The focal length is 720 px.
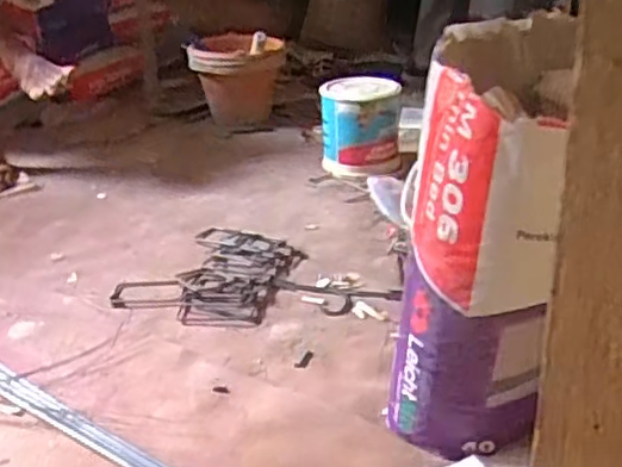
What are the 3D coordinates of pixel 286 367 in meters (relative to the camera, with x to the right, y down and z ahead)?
(-0.035, 0.192, 1.039)

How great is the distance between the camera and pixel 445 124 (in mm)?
676

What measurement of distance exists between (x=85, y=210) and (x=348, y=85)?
67.6 cm

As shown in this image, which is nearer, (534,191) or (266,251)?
(534,191)

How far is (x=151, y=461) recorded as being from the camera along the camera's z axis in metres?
0.861

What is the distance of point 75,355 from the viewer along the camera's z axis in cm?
105.9

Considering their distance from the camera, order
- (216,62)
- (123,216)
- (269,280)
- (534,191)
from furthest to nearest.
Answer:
(216,62), (123,216), (269,280), (534,191)

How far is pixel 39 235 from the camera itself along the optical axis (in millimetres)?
1481

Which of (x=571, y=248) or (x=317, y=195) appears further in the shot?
(x=317, y=195)

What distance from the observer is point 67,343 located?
109.5cm

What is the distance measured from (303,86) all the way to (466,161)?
1963mm

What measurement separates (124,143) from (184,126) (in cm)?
17.9

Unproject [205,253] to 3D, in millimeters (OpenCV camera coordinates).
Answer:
(-193, 36, 1332)

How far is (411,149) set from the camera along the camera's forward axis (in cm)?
199.2

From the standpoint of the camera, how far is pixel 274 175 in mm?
1776

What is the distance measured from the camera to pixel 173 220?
4.816 feet

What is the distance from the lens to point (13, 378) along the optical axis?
101.6cm

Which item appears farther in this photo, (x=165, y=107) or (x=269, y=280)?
(x=165, y=107)

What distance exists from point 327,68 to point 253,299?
1688mm

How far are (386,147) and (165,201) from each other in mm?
564

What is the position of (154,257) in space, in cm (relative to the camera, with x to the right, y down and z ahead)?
(-28.4, 4.4, 132.6)

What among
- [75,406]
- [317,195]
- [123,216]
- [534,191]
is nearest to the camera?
[534,191]

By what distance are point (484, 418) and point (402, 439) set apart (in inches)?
4.36
